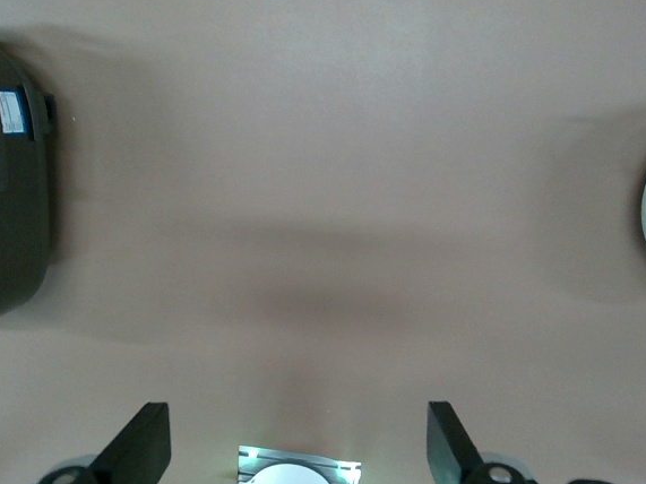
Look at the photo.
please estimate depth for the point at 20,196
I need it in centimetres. 50.6 cm
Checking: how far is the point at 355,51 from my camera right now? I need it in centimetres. 52.8 cm
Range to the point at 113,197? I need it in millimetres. 598 mm
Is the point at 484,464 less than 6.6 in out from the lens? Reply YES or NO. YES
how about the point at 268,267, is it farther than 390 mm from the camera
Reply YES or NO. YES
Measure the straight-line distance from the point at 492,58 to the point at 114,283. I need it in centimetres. 58.6 cm
